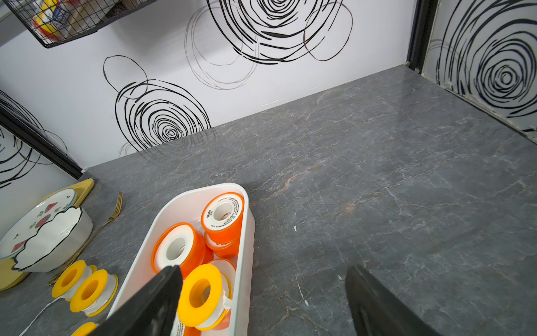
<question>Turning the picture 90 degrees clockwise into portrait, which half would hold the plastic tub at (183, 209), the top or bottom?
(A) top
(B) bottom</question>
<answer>A</answer>
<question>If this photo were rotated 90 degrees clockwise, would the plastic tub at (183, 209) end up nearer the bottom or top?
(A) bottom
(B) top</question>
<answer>B</answer>
